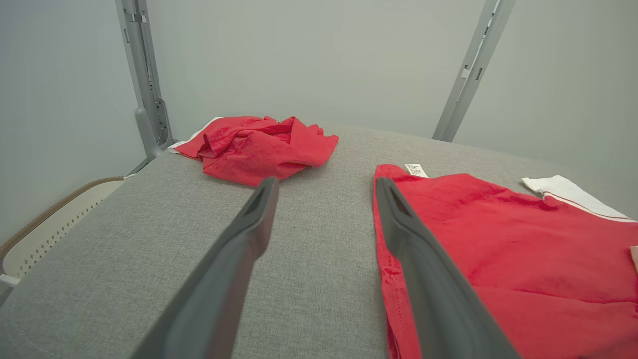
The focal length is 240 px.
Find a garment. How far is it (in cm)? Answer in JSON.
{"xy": [249, 147], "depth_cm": 28.6}
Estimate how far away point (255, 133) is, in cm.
28.8
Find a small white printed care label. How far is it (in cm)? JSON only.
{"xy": [415, 170], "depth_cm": 36.3}
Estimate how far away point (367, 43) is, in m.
0.714
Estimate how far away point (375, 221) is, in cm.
27.7
